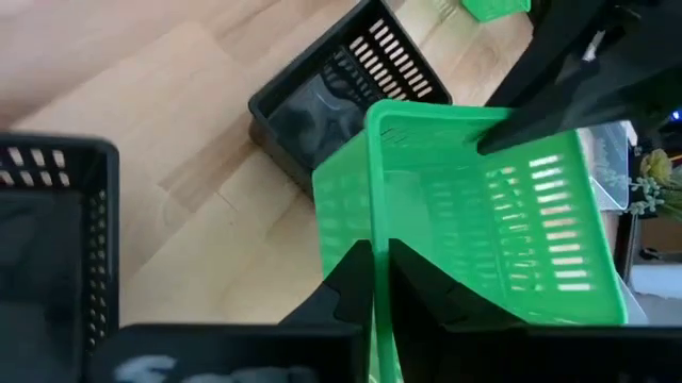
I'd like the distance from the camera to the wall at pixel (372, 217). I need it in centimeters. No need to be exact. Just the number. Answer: 10
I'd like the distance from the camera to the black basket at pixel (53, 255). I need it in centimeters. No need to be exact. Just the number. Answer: 17
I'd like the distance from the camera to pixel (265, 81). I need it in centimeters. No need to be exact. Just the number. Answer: 26
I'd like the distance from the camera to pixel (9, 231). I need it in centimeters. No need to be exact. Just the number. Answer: 16
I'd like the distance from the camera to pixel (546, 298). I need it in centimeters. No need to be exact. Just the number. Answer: 17
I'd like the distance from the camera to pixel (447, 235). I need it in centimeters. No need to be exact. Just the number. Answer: 18
